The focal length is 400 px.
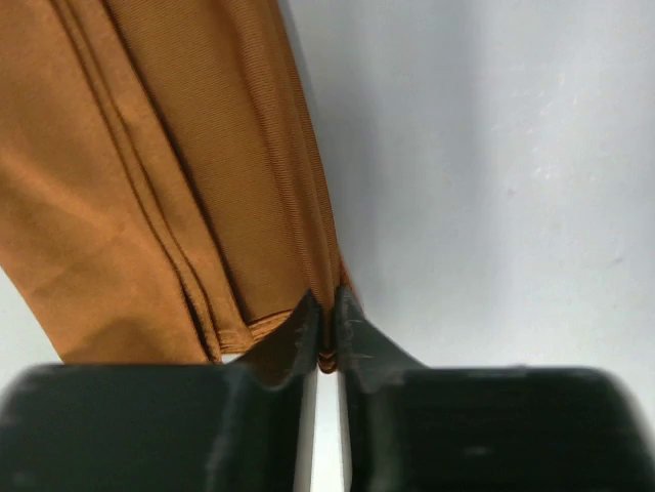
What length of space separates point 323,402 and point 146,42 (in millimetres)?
123

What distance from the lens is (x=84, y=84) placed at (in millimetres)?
132

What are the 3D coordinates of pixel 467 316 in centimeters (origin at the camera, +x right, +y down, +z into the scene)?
(5.3, 2.8, 15.1)

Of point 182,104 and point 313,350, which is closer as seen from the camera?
point 313,350

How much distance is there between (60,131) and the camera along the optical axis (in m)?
0.139

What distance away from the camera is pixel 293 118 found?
129 mm

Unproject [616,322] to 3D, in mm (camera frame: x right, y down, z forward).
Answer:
(105, 29, 140)

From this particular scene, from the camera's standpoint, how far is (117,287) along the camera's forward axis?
0.162m

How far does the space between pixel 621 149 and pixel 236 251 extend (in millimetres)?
131

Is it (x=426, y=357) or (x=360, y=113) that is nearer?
(x=360, y=113)

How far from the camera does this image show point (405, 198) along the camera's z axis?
0.137 m

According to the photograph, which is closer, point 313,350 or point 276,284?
point 313,350

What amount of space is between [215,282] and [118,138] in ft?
0.201

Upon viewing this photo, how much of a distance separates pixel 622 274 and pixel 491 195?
0.176ft

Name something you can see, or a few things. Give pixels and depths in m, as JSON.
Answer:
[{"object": "soft rust-orange cloth napkin", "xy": [155, 185], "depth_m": 0.143}]

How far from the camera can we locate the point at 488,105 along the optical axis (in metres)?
0.121

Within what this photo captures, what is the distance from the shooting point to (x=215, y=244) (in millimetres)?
148

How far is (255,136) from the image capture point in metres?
0.133
